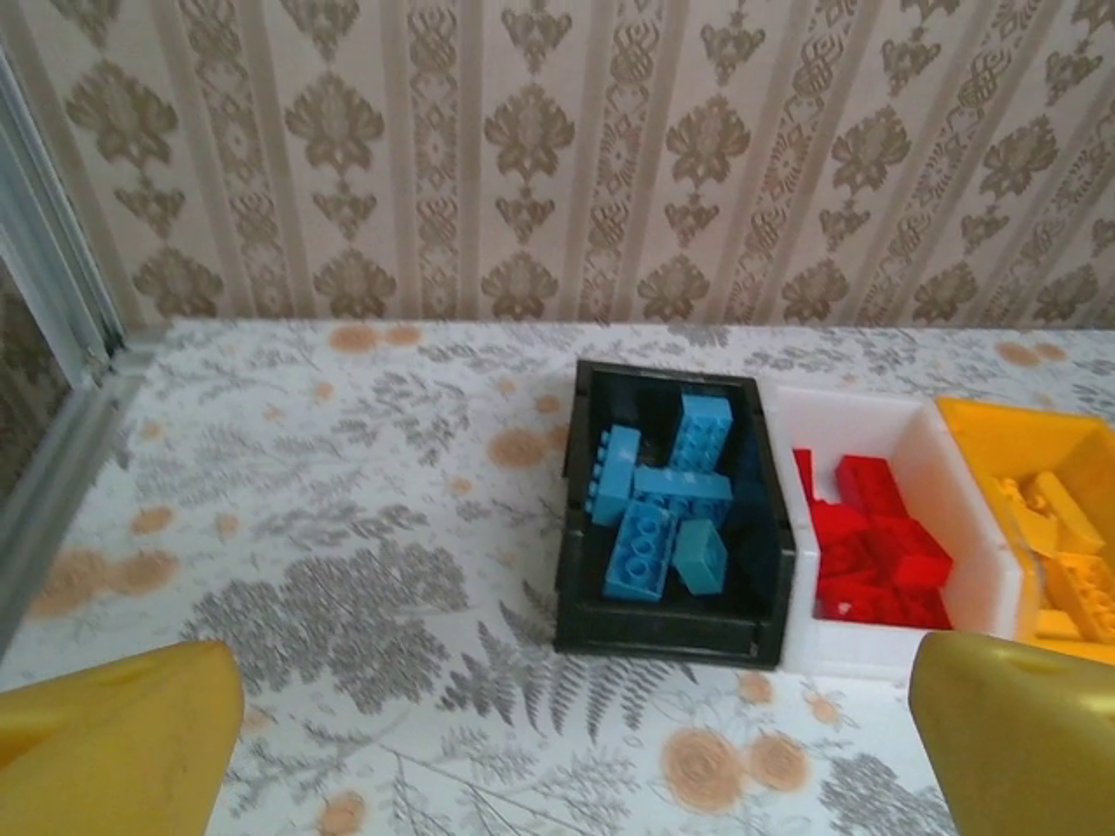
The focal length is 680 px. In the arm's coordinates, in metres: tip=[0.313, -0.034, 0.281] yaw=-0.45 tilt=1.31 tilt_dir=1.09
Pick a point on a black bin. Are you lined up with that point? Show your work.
Black bin: at (671, 633)
Going straight down, the gripper lands: below the image
Offset right in the image ≈ 0.074 m
Offset up in the image ≈ 0.145 m
Image right, in the arm's axes = (cos(yaw), sin(yaw)) = (cos(-0.45), sin(-0.45)) = (0.900, -0.435)
Image up, in the arm's axes = (-sin(yaw), cos(yaw)) = (0.435, 0.900)
Move = offset right * image right + offset up * image up = 0.074 * (0.900, -0.435) + 0.145 * (0.435, 0.900) = (0.130, 0.098) m
Target = tip + move = (0.313, -0.034) + (0.130, 0.098) = (0.443, 0.064) m
Distance to move = sqrt(0.130^2 + 0.098^2) = 0.163 m
Lined up (within 0.02 m)? 0.163 >= 0.02, so no
